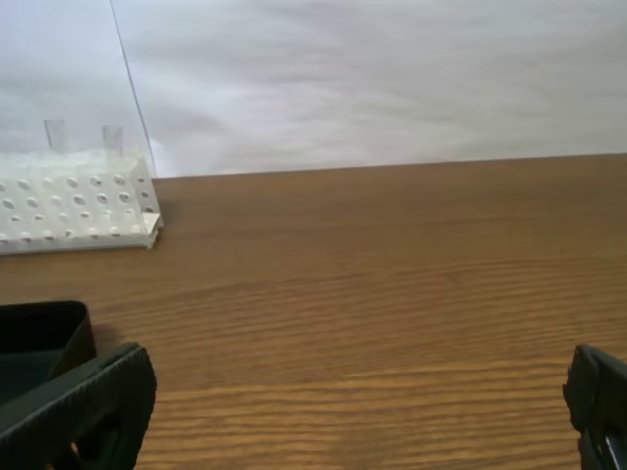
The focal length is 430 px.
* **the tray at (x=8, y=340) sideways distance from gripper:** Left by 0.276 m.
* **the rack at (x=54, y=203) horizontal offset from tool tip:** Left by 0.323 m.
* **fingers to the tray at (x=8, y=340) forward along the approach axis:** 0.139 m.
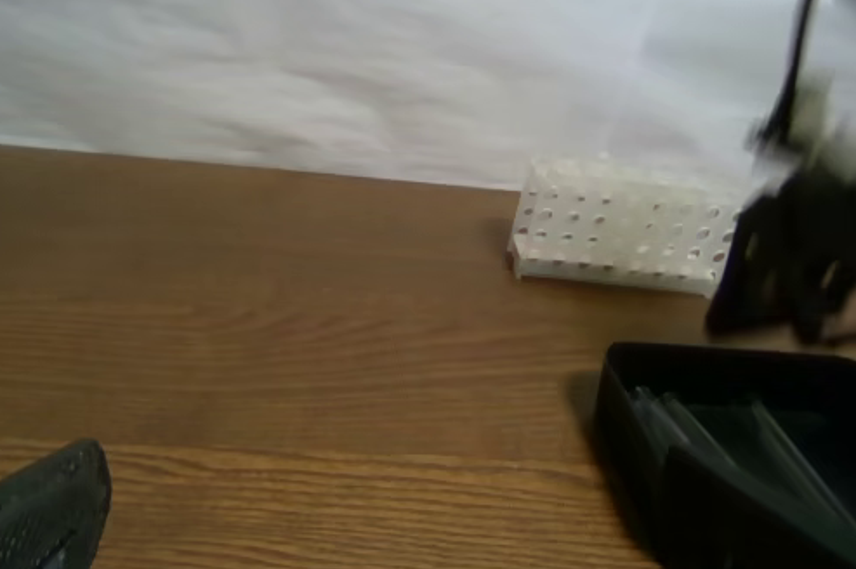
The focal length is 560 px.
* **the rack at (x=625, y=235) sideways distance from gripper:** Right by 0.195 m.
* **the tray at (x=773, y=460) horizontal offset from tool tip:** Right by 0.230 m.
* **fingers to the rack at (x=625, y=235) forward along the approach axis:** 0.366 m.
